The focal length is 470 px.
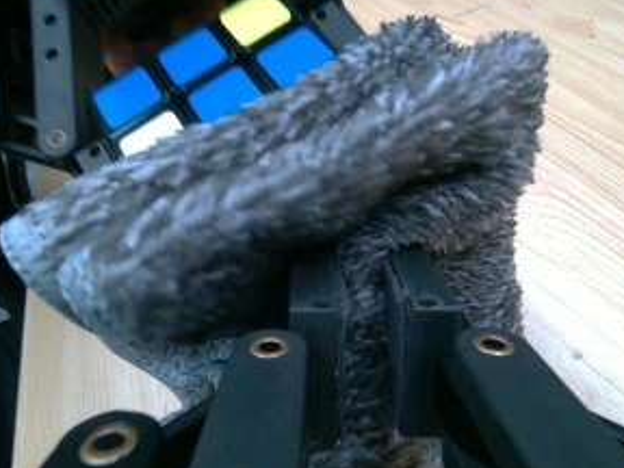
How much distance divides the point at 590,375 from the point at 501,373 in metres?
0.154

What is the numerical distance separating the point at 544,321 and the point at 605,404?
39 millimetres

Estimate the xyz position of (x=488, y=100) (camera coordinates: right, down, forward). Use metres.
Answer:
(0.032, -0.024, 0.086)

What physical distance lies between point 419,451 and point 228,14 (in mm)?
113

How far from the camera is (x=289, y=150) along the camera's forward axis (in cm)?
8.0

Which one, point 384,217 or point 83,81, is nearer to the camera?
point 384,217

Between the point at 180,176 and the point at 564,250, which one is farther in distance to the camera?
the point at 564,250

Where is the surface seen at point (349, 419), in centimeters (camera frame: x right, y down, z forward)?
(0.7, 3.4, 8.6)

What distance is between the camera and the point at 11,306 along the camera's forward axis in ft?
1.576

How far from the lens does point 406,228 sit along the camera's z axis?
93 millimetres

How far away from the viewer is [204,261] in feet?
0.256

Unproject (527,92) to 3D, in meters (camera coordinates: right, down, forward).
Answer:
(0.041, -0.027, 0.088)

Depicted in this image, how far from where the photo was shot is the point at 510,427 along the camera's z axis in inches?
2.10

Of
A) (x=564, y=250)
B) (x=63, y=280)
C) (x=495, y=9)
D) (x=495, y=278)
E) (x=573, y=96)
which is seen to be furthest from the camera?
(x=495, y=9)

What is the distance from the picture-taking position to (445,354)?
0.074 meters

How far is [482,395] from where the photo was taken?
0.060m

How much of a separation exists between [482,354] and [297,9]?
0.325 feet

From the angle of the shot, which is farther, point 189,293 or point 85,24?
point 85,24

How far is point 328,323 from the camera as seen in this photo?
0.073 m

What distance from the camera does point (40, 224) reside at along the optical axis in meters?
0.076

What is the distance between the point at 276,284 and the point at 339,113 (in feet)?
0.110

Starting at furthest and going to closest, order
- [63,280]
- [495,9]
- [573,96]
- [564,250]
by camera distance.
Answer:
1. [495,9]
2. [573,96]
3. [564,250]
4. [63,280]

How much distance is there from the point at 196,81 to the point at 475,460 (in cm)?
10.0
